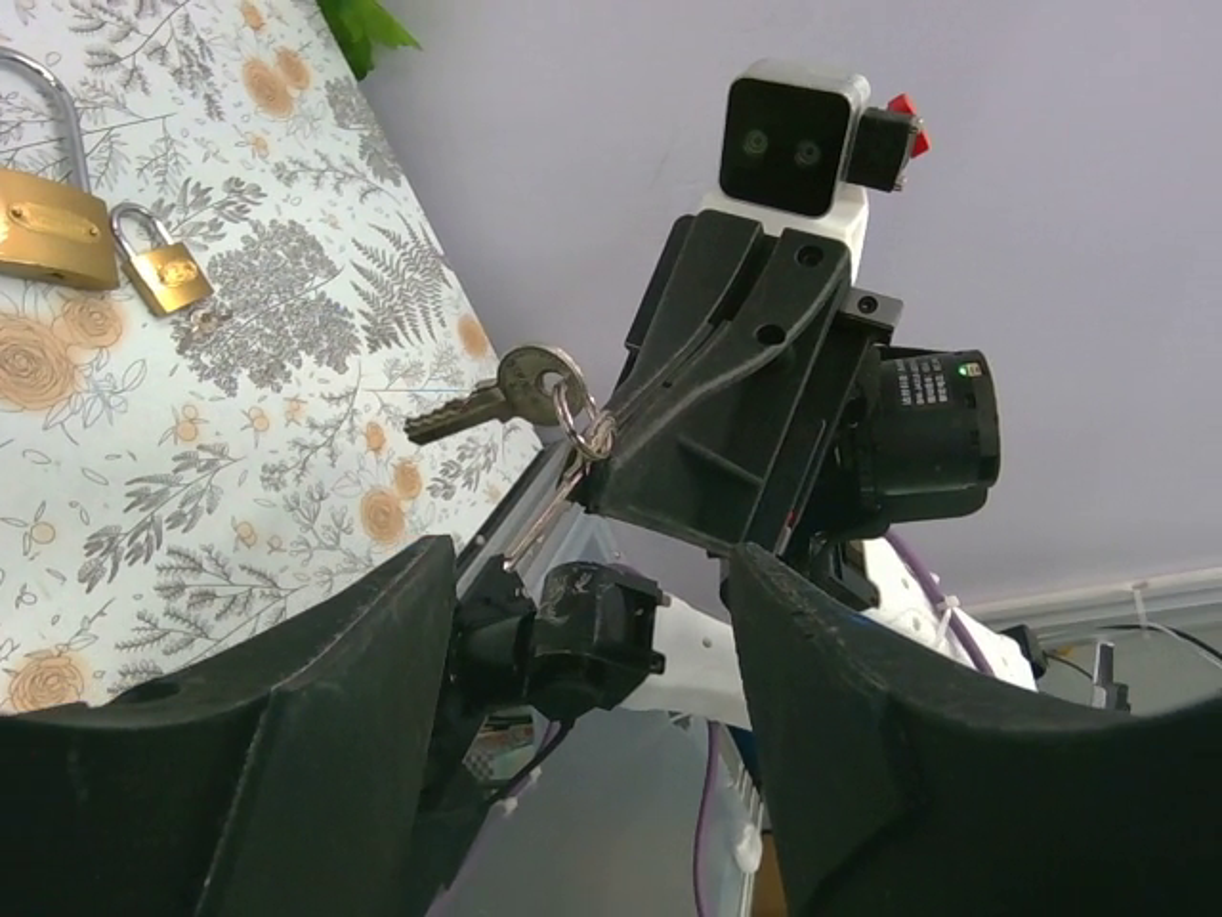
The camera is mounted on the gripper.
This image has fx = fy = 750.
width of the smaller brass padlock at pixel [167, 277]? 3.0cm
Tell me the distance from the viewpoint to the smaller brass padlock at pixel [167, 277]. 38.9cm
Along whichever side is longest, how long is the smaller brass padlock at pixel [167, 277]? 6.0cm
